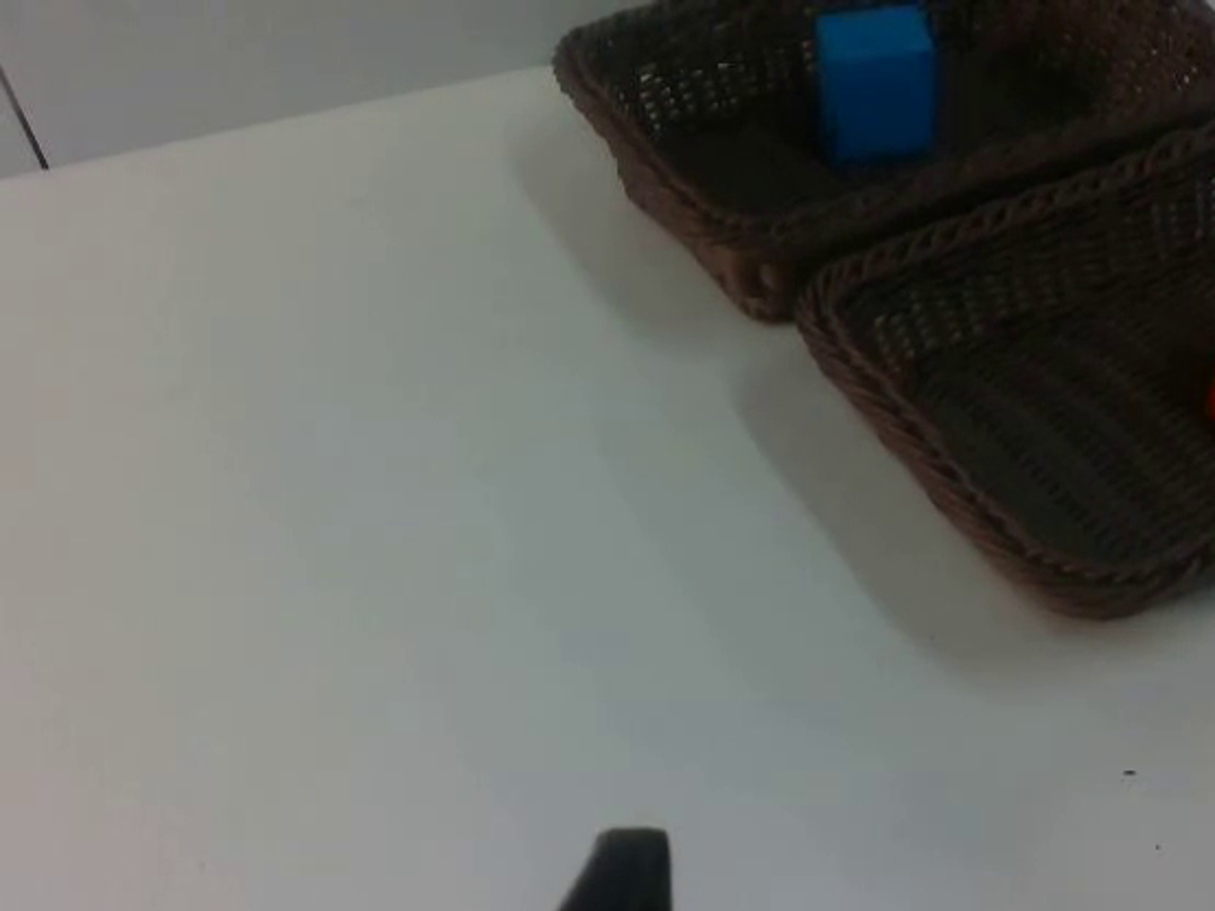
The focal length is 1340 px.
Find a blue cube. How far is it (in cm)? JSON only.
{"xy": [876, 82], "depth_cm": 62.0}
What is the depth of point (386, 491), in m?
0.545
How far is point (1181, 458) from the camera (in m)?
0.525
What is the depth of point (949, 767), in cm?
45.5
